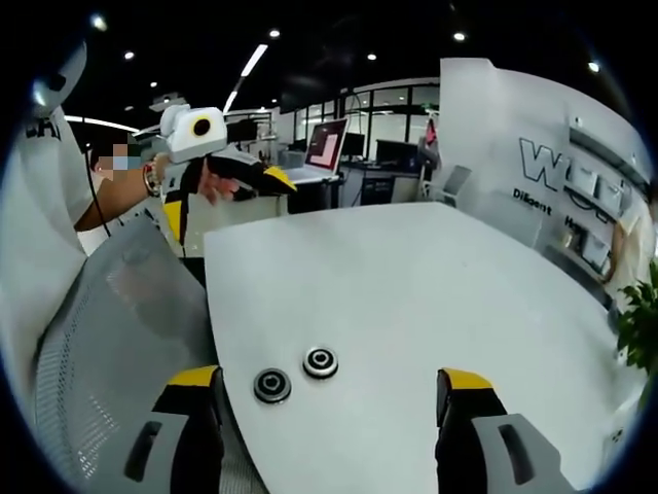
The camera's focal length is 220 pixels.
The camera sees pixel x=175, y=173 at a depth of 8 inches.
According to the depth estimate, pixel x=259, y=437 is 7 inches from the camera.
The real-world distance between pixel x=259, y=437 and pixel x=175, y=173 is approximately 12 inches.
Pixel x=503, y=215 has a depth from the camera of 58 inches.
